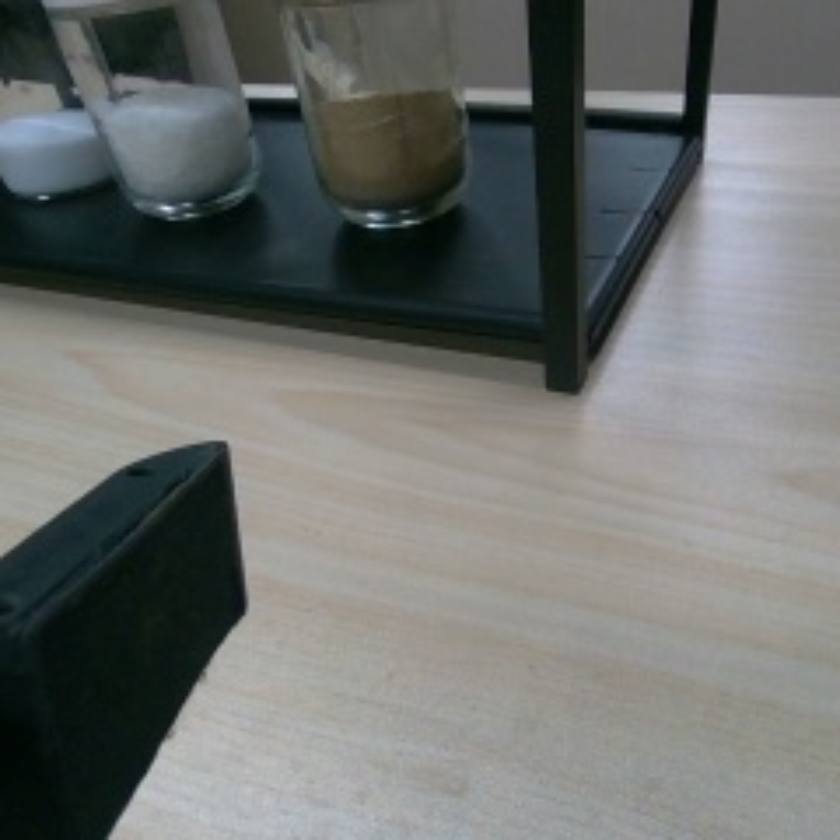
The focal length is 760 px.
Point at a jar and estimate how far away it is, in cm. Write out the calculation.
Position in the image: (372, 47)
Edges: (306, 119), (458, 97)
Size in the image = √((458 − 306)² + (119 − 97)²) = 154 px
Actual size ≈ 5.4 cm
Depth = focal length × actual size ÷ size in the image = 760 × 5.4 ÷ 154 = 26.6 cm
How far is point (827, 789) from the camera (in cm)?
12.6
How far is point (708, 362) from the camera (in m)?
0.227
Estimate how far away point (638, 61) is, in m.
1.557
